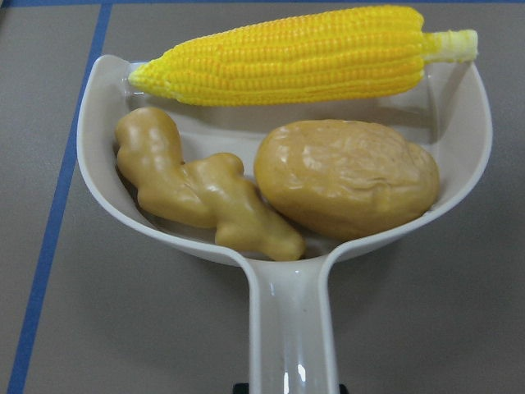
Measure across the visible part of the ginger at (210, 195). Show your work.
Real span ~ 11.7 cm
Opposite edges: (116, 137), (303, 252)
Apparent span = sqrt((303 - 116)**2 + (252 - 137)**2) = 220 px
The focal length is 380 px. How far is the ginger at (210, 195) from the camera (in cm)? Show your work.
Depth = focal length * real span / apparent span = 380 * 11.7 / 220 = 20.2 cm
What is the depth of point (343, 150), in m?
0.173
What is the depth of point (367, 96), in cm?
21.8
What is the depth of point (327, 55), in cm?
19.6
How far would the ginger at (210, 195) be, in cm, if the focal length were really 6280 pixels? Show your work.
Depth = focal length * real span / apparent span = 6280 * 11.7 / 220 = 334.0 cm
